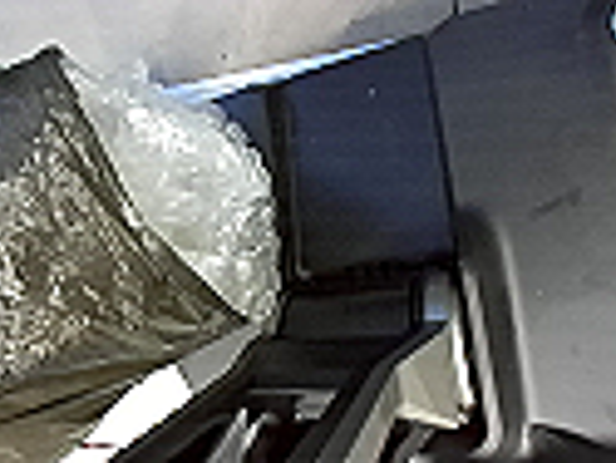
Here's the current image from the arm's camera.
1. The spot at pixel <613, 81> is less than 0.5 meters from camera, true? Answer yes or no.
Yes.
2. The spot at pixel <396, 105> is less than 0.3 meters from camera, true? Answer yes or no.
No.
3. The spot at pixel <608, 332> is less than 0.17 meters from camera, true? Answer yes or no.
No.
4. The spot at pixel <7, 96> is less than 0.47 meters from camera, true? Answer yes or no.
Yes.
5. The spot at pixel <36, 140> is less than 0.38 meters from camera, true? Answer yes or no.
Yes.
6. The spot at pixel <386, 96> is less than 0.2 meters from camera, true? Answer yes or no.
No.
